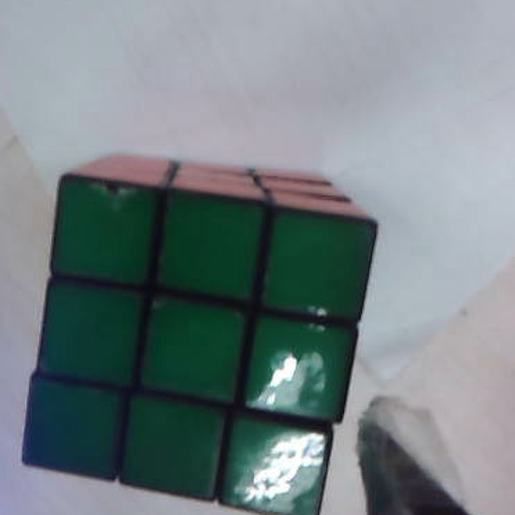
I want to know the distance between the gripper fingertips and the cube seen at (x=201, y=350).
1.1 inches
